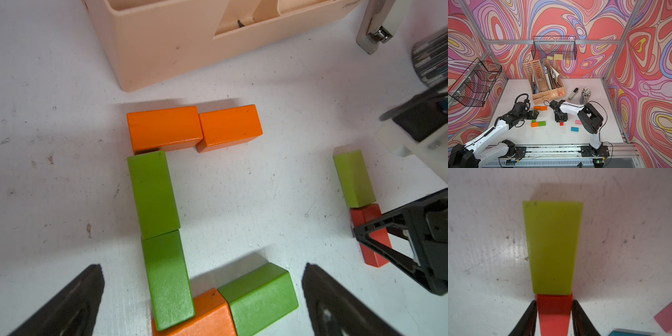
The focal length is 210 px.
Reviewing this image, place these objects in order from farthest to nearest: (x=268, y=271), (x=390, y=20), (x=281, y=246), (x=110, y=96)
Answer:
(x=390, y=20) > (x=281, y=246) > (x=268, y=271) > (x=110, y=96)

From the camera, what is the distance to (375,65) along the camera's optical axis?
320 mm

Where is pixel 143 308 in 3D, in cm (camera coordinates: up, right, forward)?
(-10.6, -6.6, 16.5)

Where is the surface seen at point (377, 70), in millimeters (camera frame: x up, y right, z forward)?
(132, 218, 320)

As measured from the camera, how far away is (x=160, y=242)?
151 mm

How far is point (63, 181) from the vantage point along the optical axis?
6.03 inches

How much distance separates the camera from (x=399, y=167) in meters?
0.306

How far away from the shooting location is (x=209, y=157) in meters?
0.203

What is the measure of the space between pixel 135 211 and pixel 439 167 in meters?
0.255

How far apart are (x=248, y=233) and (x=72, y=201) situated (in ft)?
0.520

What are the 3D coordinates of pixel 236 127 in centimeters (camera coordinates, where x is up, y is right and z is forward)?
(3.4, 1.0, 18.7)

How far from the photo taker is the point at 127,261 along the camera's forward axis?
0.541 ft

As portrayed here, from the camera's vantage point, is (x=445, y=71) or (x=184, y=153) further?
(x=445, y=71)

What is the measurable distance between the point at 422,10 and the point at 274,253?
1.562 feet

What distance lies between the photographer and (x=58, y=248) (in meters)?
0.147

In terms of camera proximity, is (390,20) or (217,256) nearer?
(217,256)

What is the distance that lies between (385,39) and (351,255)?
267mm

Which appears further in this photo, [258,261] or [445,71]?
[445,71]

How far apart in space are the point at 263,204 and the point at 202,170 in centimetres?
7.2

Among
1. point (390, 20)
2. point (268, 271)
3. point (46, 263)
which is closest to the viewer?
point (46, 263)

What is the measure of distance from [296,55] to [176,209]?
0.232 m

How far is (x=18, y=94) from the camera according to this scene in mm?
147

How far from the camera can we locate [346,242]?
0.831 ft
